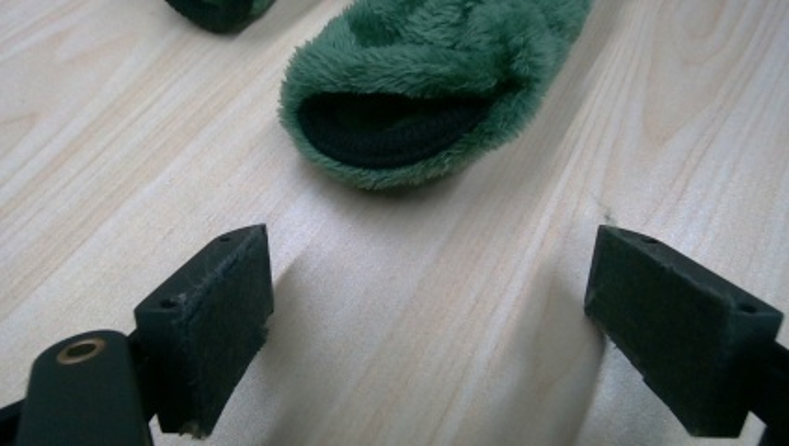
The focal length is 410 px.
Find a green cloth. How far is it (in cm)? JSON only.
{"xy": [417, 80], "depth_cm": 9.1}
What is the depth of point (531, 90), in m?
0.091
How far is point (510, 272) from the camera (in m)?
0.107
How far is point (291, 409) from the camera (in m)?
0.094
